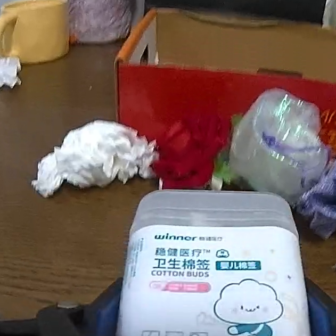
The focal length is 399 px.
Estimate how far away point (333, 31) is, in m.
0.457
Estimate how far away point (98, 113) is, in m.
0.355
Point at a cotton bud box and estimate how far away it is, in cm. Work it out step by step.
Location: (214, 285)
Endpoints: (121, 295), (306, 294)
Span in pixels = √((306 - 121)² + (295 - 294)²) = 185 px
Real span ≈ 6.0 cm
Distance from the camera = focal length × real span / span in pixels = 399 × 6.0 / 185 = 12.9 cm
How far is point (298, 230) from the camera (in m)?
0.242
